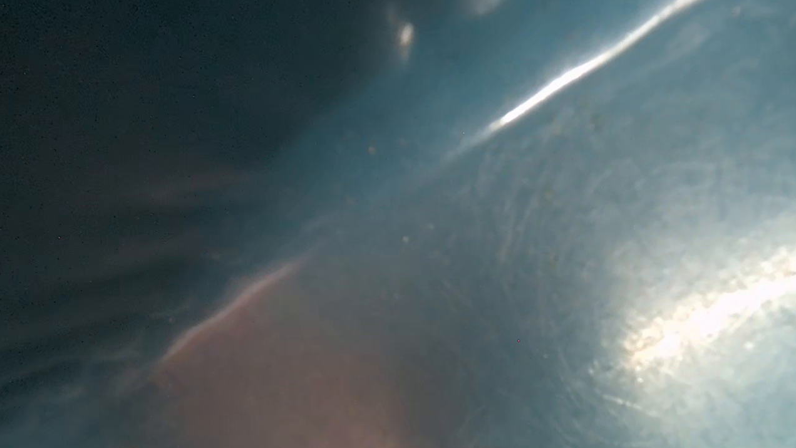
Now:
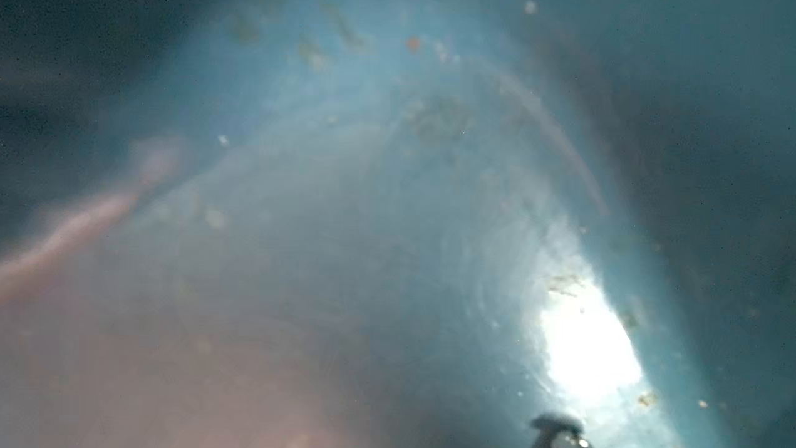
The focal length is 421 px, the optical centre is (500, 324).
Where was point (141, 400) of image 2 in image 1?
[512, 232]
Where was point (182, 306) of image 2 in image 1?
[578, 122]
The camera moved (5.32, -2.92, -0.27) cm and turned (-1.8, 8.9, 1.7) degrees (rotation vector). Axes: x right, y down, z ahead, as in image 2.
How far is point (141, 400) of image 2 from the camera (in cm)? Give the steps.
Same point in image 1: (512, 232)
Lens distortion: small
Without the rotation = (512, 232) rotated by (1.8, -8.9, -1.7) degrees = (443, 218)
Shift in x = 443 - 141 = 302 px
Pixels from centre = 443 - 500 = -57 px
Depth = (focal length * move right - pixels from centre * move ahead) / shift = (421 * 5.32 - (-57) * (-0.27)) / 302 = (2239.72 - 15.39) / 302 = 2224.33 / 302 = 7.4 cm
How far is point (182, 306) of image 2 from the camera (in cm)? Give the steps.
Same point in image 1: (578, 122)
Lens distortion: small, but non-square pixels can throw off triangulation
Depth ≈ 6.9 cm
